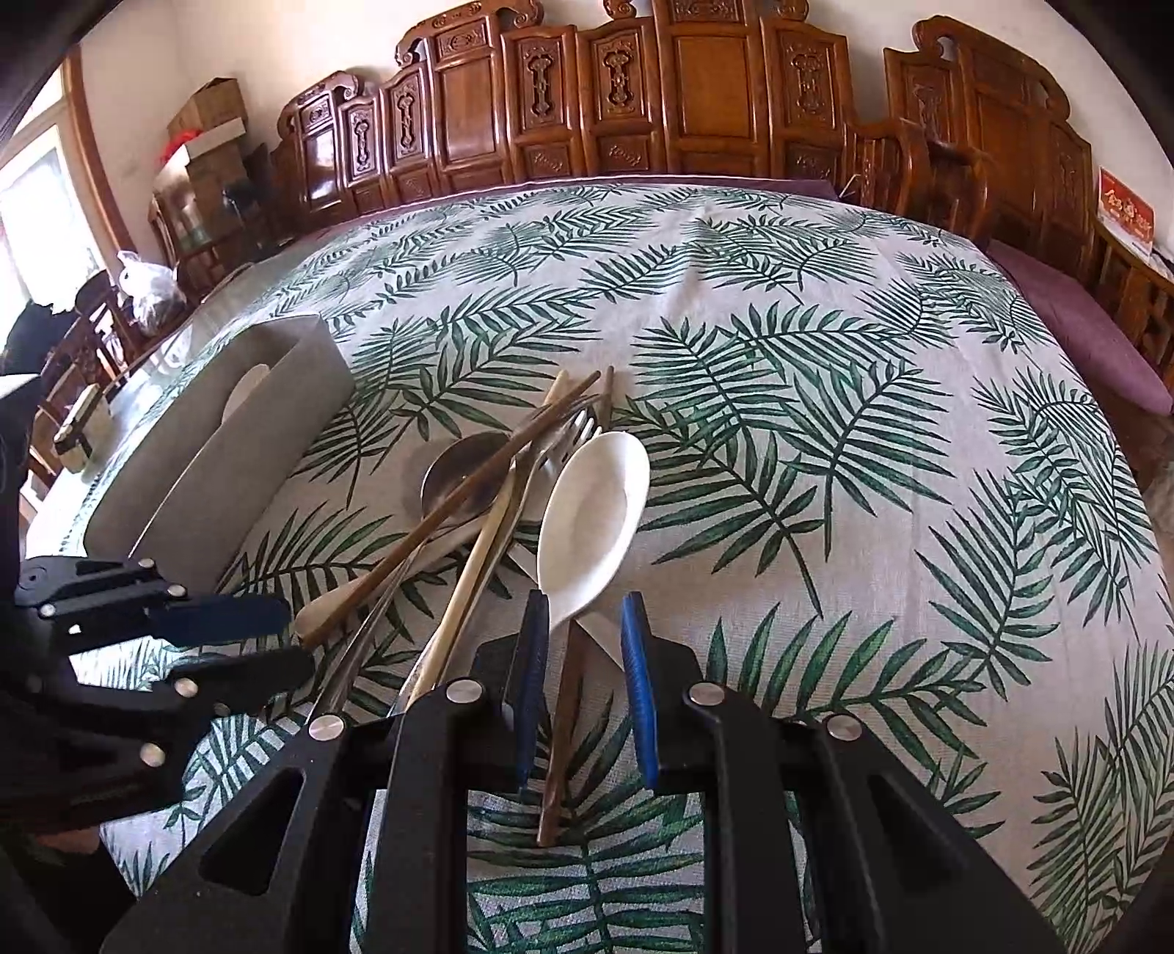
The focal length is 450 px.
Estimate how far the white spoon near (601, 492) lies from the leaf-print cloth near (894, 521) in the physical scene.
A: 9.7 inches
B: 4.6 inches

B

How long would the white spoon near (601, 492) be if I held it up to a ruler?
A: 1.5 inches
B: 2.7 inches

B

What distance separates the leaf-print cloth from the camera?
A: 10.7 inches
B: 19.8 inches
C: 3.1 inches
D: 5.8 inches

D

